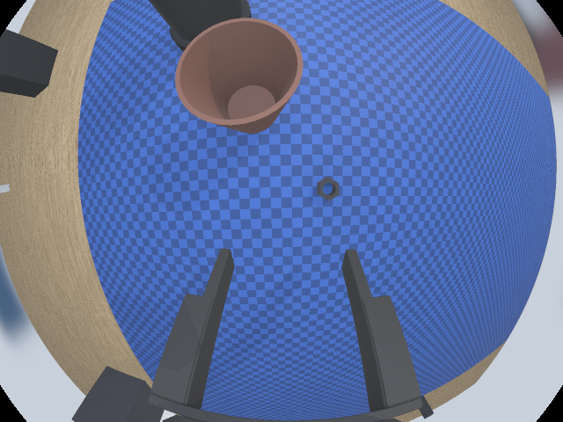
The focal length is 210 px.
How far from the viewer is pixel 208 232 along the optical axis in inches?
7.90

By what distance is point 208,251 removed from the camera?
205 millimetres

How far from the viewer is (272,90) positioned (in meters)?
0.166

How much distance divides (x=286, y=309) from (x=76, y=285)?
1.981 meters

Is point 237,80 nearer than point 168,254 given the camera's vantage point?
Yes

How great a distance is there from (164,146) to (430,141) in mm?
297

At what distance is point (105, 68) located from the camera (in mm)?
152

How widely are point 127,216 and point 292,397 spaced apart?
40.1cm

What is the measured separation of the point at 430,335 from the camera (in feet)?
0.834

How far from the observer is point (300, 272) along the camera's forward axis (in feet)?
0.698

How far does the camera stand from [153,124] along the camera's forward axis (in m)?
0.175

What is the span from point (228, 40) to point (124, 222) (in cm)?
21.9

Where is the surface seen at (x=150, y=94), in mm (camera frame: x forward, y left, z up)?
(168, 143, 127)

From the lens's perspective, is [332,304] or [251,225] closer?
[251,225]

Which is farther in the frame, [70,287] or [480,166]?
[70,287]

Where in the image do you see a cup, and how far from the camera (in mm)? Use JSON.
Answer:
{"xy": [239, 74], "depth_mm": 146}

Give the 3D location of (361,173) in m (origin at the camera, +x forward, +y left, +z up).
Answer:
(0.194, -0.081, 0.038)

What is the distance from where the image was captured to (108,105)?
165 millimetres

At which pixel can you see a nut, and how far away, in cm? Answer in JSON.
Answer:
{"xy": [333, 191], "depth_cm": 19.1}
